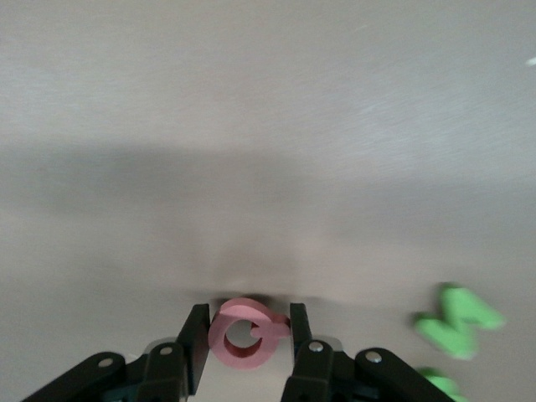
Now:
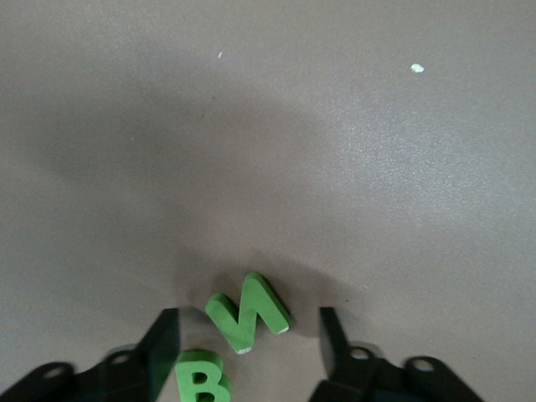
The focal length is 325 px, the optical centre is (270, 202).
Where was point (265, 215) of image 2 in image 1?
[440, 232]
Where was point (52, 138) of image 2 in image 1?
[242, 233]
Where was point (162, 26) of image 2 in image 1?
[311, 108]
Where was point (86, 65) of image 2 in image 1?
[256, 162]
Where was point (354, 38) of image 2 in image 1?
[472, 61]
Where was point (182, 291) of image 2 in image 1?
[388, 323]
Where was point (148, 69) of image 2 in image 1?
[309, 146]
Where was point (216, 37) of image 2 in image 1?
[358, 101]
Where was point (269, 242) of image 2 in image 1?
[450, 253]
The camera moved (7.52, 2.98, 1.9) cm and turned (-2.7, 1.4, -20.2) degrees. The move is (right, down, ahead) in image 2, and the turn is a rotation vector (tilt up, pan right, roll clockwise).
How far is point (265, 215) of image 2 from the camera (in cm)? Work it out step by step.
Match in image 1: (440, 232)
Lens distortion: small
Without the rotation = (440, 232) rotated by (2.7, -1.4, 20.2) degrees = (411, 271)
Shift in x = 411 - 265 = 146 px
Pixels from centre = 411 - 270 = 141 px
Depth = (focal length * move right - pixels from centre * move ahead) / shift = (325 * 7.52 - 141 * 1.9) / 146 = (2444 - 267.9) / 146 = 2176.1 / 146 = 14.9 cm
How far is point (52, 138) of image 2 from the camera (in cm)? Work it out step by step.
Match in image 1: (242, 233)
Lens distortion: small
Without the rotation = (242, 233) rotated by (2.7, -1.4, 20.2) degrees = (228, 205)
Shift in x = 228 - 52 = 176 px
Pixels from centre = 228 - 270 = -42 px
Depth = (focal length * move right - pixels from centre * move ahead) / shift = (325 * 7.52 - (-42) * 1.9) / 176 = (2444 - (-79.8)) / 176 = 2523.8 / 176 = 14.3 cm
